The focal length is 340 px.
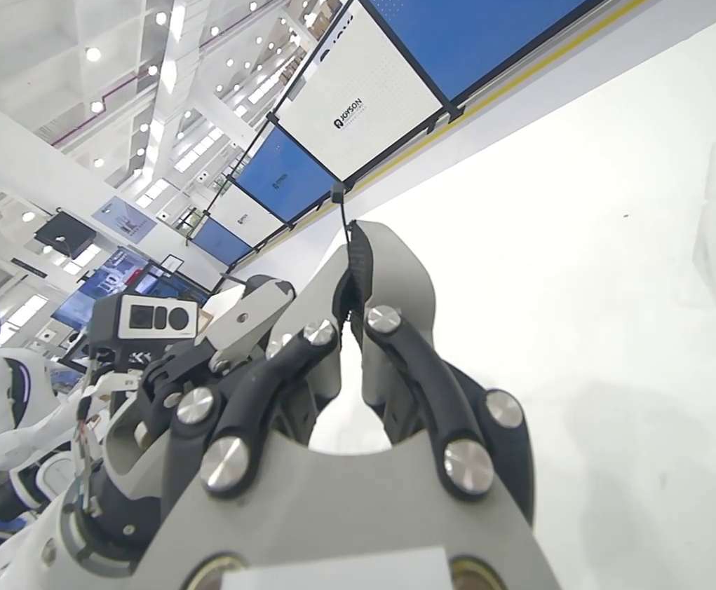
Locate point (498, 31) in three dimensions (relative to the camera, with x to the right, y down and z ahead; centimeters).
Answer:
(85.5, -159.2, 167.5)

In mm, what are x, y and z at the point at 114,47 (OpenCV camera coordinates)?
(-4092, -4182, 4654)

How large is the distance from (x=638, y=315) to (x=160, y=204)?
24.220ft

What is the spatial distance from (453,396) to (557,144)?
383 millimetres

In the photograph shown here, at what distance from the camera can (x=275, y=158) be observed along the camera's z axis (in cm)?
307.2

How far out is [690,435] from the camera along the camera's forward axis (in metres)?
0.164

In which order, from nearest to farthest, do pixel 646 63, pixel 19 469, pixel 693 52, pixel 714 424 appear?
pixel 714 424 → pixel 693 52 → pixel 646 63 → pixel 19 469

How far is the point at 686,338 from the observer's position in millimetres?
180

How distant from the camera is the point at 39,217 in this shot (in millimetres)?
5313

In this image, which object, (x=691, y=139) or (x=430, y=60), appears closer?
(x=691, y=139)

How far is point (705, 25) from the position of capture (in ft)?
3.202

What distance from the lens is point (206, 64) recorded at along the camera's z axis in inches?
209.64

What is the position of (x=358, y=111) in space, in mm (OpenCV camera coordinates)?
(21, -1523, 2378)

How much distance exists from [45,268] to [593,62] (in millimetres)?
7631

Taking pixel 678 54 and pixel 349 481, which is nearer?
pixel 349 481

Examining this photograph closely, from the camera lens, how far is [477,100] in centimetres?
197.6

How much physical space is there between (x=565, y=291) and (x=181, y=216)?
7239 millimetres

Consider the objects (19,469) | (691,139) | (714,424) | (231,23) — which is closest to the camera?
(714,424)

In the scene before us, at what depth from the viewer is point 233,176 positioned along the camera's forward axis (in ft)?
11.506

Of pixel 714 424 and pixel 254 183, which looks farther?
pixel 254 183

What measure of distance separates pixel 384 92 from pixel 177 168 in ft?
18.109

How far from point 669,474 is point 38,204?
6.521 m

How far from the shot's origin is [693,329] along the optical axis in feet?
0.590
